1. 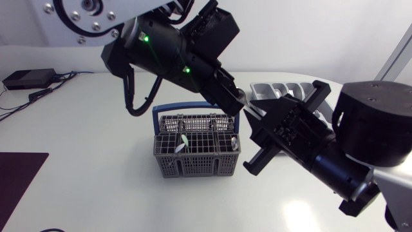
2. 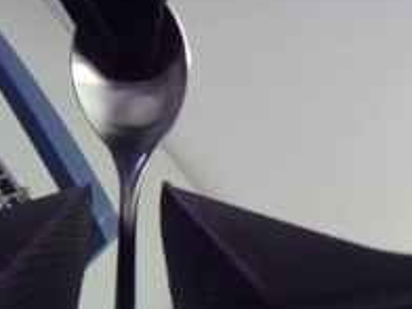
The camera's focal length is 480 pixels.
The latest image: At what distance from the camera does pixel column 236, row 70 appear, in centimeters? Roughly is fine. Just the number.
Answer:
75
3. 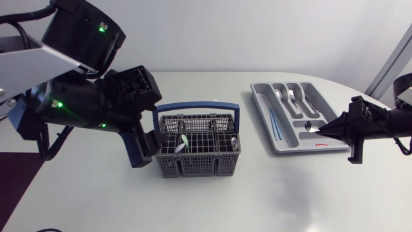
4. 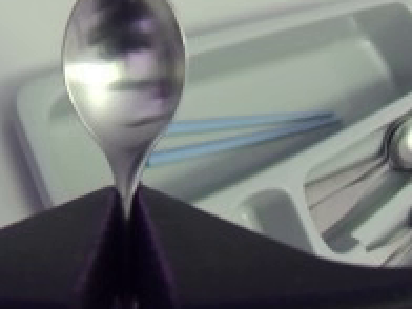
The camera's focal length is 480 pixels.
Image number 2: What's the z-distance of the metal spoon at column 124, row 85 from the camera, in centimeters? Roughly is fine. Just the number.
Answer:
12
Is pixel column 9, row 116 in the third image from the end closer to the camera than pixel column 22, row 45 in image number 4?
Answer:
Nope.
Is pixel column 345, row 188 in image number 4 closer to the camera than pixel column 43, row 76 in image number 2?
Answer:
Yep.
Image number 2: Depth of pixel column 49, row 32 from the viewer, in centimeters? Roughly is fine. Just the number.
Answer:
75
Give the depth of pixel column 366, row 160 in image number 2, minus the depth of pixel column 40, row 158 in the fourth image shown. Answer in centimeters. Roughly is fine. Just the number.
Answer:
52
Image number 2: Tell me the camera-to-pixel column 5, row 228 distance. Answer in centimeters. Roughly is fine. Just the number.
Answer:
7
